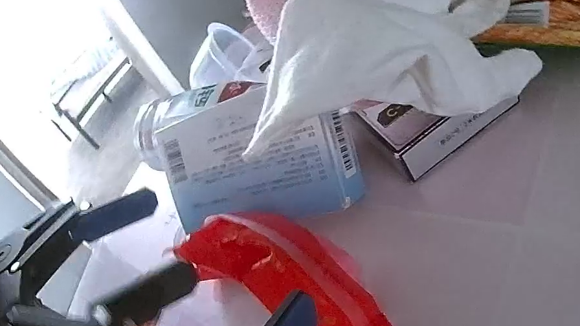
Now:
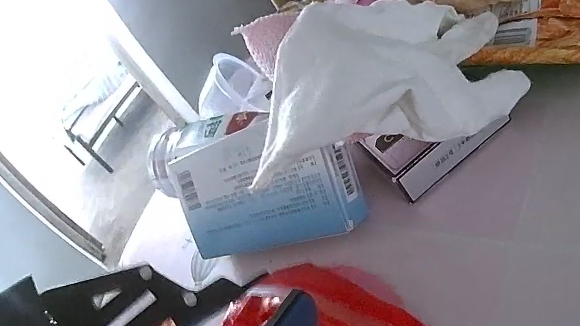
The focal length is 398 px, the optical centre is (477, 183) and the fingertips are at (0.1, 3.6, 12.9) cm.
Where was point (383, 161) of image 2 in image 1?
[385, 136]
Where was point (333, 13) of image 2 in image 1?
out of view
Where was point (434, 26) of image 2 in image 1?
[446, 0]
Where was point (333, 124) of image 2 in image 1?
[340, 89]
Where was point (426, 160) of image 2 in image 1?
[431, 137]
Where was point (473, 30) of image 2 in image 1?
[485, 6]
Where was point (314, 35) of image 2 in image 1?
out of view
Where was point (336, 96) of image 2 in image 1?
[345, 60]
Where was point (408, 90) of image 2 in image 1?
[423, 56]
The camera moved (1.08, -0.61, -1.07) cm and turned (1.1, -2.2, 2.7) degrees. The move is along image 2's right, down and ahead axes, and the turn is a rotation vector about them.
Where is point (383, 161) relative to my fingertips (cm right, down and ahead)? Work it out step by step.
In image 1: (385, 136)
Lens distortion: small
Without the rotation = (385, 136) rotated by (-1.1, 2.2, -2.7) degrees = (399, 148)
Shift in x = 399 - 383 = 16 px
Pixels from centre = 399 - 477 = -78 px
Depth = (focal length * move right - pixels from centre * move ahead) / shift = (398 * 1.08 - (-78) * (-1.07)) / 16 = (429.84 - 83.46) / 16 = 346.38 / 16 = 21.6 cm
Right of the camera = (x - centre x) * depth / focal length = (383 - 477) * 21.6 / 398 = -5.1 cm
Down from the camera = (y - centre y) * depth / focal length = (161 - 183) * 21.6 / 398 = -1.2 cm
From the fingertips = (right, down, depth) - fingertips = (-5.1, -1.2, 21.6) - (0.1, 3.6, 12.9) = (-5.2, -4.8, 8.7) cm
Would closing now pinch that exact spot? no
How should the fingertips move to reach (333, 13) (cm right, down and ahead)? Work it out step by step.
In image 1: out of view, so can't triangulate
Depth by eye ~ 16.8 cm
Right of the camera ~ -6.9 cm
Down from the camera ~ -8.1 cm
From the fingertips = (right, down, depth) - fingertips = (-6.9, -8.1, 16.8) - (0.1, 3.6, 12.9) = (-7.0, -11.7, 3.9) cm
Would closing now pinch that exact spot? no
